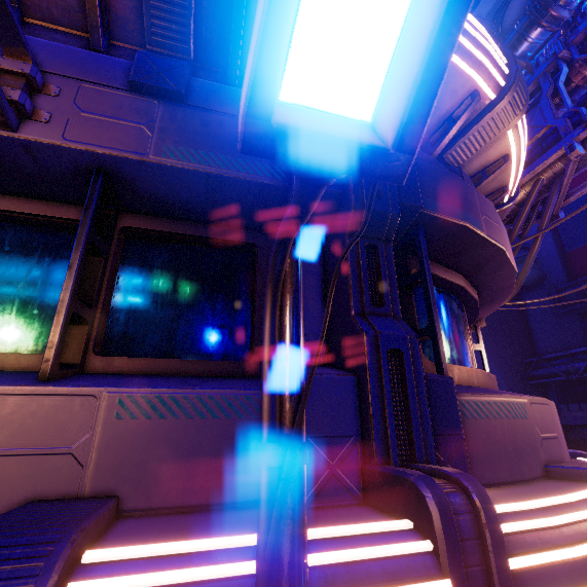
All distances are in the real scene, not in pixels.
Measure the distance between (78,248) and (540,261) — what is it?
4067 centimetres

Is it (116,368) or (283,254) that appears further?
(116,368)

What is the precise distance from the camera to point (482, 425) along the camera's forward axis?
98.7 inches

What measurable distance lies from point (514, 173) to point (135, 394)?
19.2 feet

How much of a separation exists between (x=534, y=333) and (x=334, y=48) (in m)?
38.9

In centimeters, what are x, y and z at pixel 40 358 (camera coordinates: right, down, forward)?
(-178, 46, 236)

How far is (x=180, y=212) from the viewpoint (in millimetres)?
2964

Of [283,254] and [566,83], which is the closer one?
[283,254]

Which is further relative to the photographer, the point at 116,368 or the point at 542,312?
the point at 542,312

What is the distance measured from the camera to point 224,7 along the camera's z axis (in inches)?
117

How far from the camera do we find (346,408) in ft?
6.91

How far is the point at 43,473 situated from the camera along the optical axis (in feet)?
5.63

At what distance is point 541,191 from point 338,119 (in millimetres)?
10424

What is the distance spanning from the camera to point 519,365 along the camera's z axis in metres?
30.0

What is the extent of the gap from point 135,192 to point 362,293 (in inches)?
80.3

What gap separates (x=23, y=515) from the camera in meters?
1.37

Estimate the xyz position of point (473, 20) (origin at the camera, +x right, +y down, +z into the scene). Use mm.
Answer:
(1907, -2890, 3468)

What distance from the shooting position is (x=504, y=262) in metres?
4.10

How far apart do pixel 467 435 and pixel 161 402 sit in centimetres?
216

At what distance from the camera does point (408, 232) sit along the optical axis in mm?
3361

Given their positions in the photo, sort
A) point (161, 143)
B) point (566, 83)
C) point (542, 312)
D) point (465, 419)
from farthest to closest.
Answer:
point (542, 312) > point (566, 83) > point (161, 143) > point (465, 419)

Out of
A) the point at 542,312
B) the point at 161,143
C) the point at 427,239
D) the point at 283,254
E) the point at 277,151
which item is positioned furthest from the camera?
the point at 542,312

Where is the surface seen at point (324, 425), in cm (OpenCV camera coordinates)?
(19, 82, 203)
